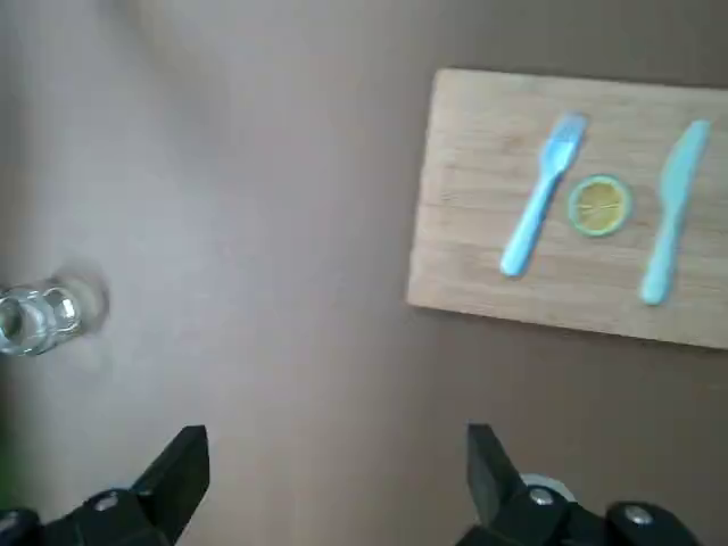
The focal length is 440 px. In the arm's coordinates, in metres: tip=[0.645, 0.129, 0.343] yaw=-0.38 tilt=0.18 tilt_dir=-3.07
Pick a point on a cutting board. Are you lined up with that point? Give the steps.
Cutting board: pixel (478, 182)
Spot straight below the gripper: (407, 265)
Error right in the image ≈ 0.072 m
Error up in the image ≈ 0.088 m
Image right, in the arm's axes = (cos(yaw), sin(yaw)) = (cos(-0.38), sin(-0.38)) = (0.929, -0.371)
Image up, in the arm's axes = (-sin(yaw), cos(yaw)) = (0.371, 0.929)
Move = error right * image right + error up * image up = 0.072 * (0.929, -0.371) + 0.088 * (0.371, 0.929) = (0.100, 0.055) m
New position = tip + move = (0.645, 0.129) + (0.100, 0.055) = (0.745, 0.184) m
Length of the move = sqrt(0.100^2 + 0.055^2) = 0.114 m
Lined up (within 0.02 m)? 0.114 >= 0.02, so no
